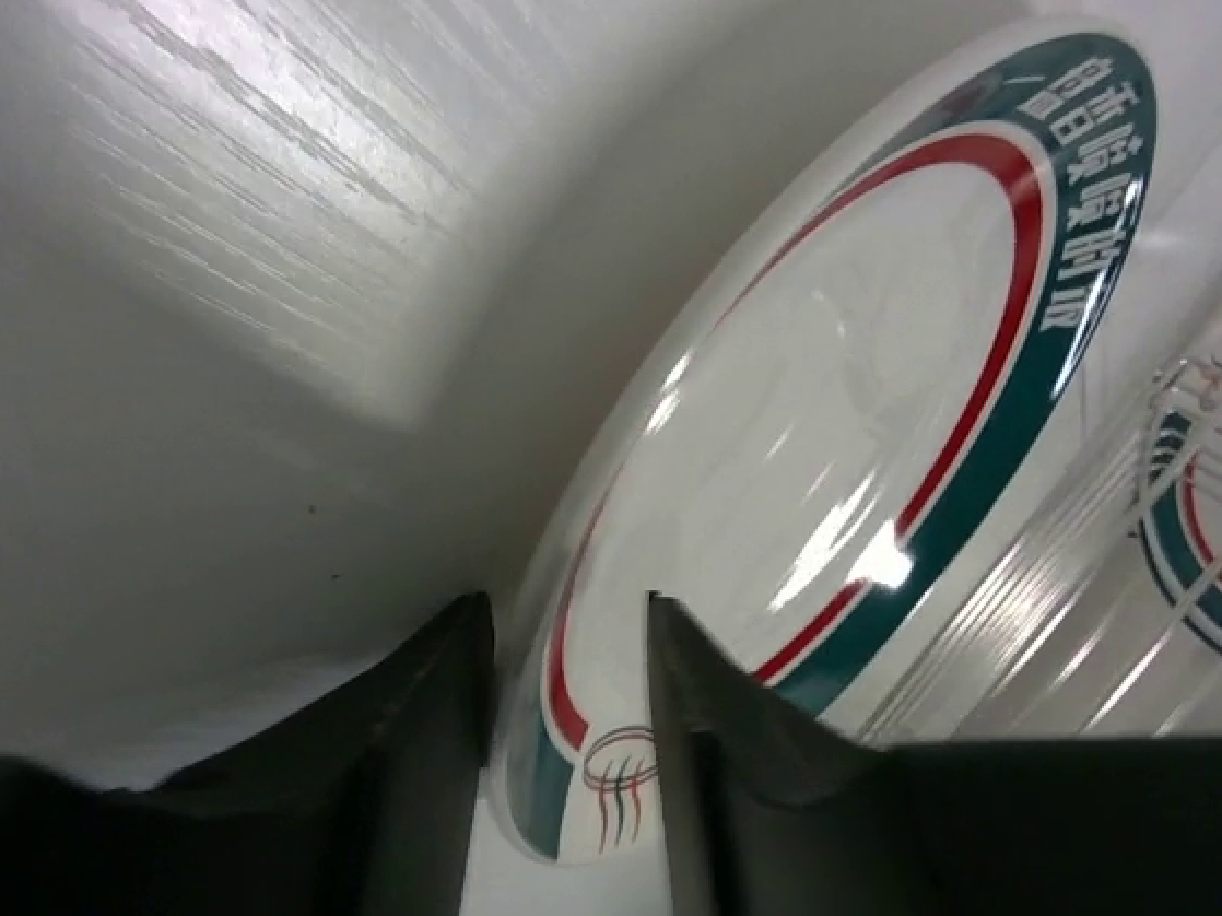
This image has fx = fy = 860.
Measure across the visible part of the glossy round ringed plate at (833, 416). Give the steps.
True size ≈ 18.1 cm
Opposite edges: (514, 826), (1123, 42)
Size in the image = sqrt((1123 - 514)^2 + (826 - 42)^2) = 993 px
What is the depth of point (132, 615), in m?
0.095
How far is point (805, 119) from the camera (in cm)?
12.5
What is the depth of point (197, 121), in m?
0.071
